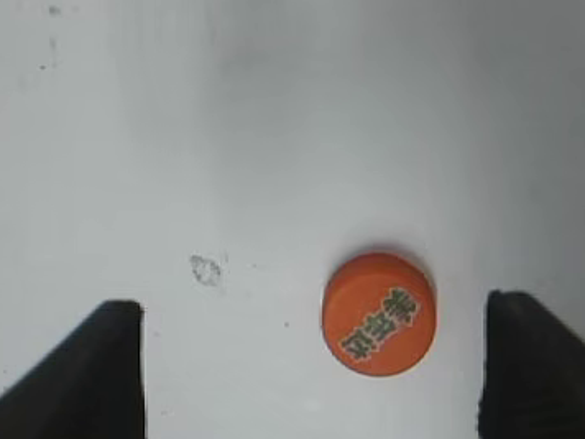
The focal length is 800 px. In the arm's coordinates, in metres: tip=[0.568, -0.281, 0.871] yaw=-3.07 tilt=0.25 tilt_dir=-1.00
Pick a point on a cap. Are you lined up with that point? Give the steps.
Cap: at (377, 314)
Spot straight below the gripper: (350, 220)
Offset right in the image ≈ 0.007 m
Offset up in the image ≈ -0.021 m
Image right, in the arm's axes = (cos(yaw), sin(yaw)) = (cos(-3.07), sin(-3.07)) = (-0.997, -0.072)
Image up, in the arm's axes = (-sin(yaw), cos(yaw)) = (0.072, -0.997)
Move = offset right × image right + offset up × image up = 0.007 × (-0.997, -0.072) + (-0.021) × (0.072, -0.997) = (-0.008, 0.020) m
Target = tip + move = (0.568, -0.281) + (-0.008, 0.020) = (0.560, -0.261) m
Length of the move = √((-0.008)² + 0.020²) = 0.022 m
Lined up (within 0.02 m)? 0.022 ≥ 0.02, so no
